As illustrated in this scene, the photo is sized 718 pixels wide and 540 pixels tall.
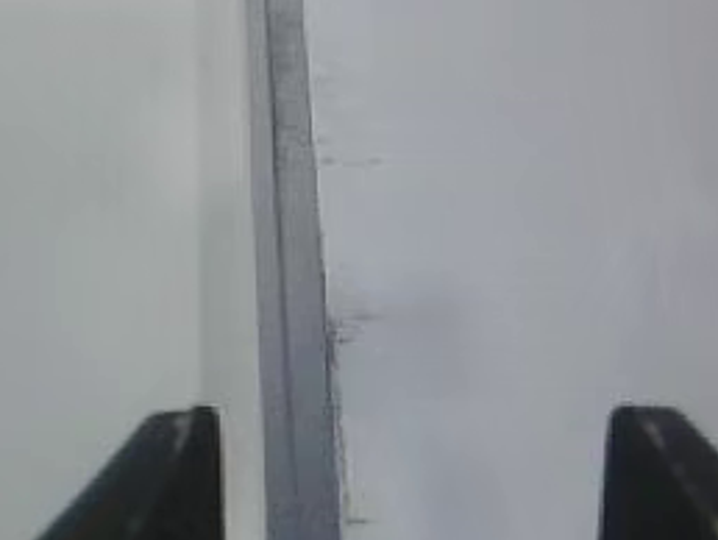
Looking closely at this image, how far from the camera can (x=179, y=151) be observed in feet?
1.286

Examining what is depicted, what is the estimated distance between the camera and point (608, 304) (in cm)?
36.3

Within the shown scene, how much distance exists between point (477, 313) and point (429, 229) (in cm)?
2.8

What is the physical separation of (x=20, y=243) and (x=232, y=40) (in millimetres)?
89

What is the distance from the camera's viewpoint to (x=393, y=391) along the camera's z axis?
351 millimetres

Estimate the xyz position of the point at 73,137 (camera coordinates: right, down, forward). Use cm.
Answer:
(-8.2, -3.8, 39.5)

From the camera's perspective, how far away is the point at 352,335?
359 mm

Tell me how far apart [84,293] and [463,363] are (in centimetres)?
10.3

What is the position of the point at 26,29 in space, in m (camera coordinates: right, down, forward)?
(-0.102, -0.074, 0.416)

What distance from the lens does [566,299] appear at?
0.364 m

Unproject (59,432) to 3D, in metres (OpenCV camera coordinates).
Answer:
(-0.075, 0.040, 0.350)

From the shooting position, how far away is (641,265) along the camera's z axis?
0.369 metres

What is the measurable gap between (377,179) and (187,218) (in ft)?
0.176

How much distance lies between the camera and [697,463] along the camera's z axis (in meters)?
0.106

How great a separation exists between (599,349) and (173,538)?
0.269m

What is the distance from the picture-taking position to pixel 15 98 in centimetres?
40.3

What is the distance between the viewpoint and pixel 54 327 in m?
0.365
